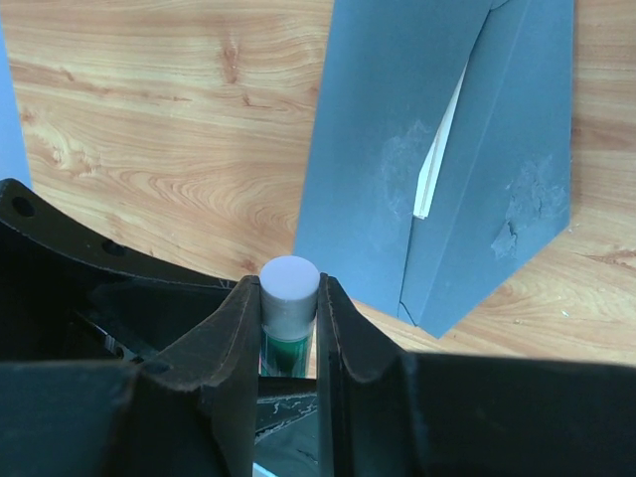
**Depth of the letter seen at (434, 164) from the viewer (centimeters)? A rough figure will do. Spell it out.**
twenty-seven centimetres

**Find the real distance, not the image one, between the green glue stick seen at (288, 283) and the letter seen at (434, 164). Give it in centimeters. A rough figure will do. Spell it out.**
seventeen centimetres

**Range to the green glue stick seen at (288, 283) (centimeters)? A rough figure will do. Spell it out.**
fourteen centimetres

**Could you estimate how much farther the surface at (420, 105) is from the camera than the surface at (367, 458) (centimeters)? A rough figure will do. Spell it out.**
twenty-one centimetres

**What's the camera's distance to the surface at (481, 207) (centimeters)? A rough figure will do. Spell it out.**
twenty-seven centimetres

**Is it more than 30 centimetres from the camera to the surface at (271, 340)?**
no

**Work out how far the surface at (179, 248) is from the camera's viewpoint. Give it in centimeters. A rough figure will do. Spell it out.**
forty-two centimetres

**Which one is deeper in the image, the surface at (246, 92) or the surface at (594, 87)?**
the surface at (246, 92)

